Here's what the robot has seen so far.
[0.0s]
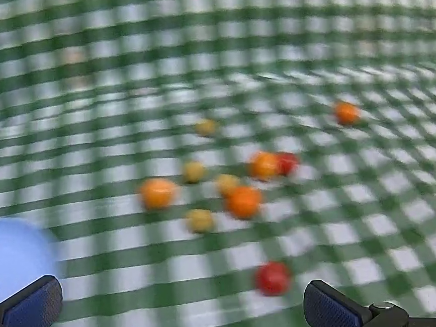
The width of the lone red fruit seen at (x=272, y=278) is 3 cm.
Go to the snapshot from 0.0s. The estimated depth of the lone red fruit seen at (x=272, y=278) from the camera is 33 cm.
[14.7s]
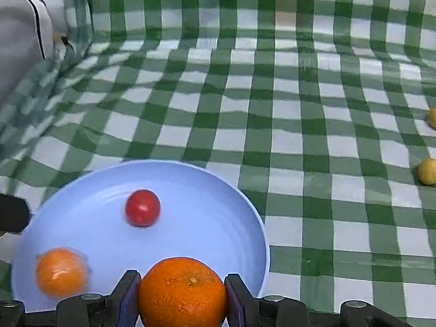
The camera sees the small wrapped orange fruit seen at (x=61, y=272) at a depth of 25 cm.
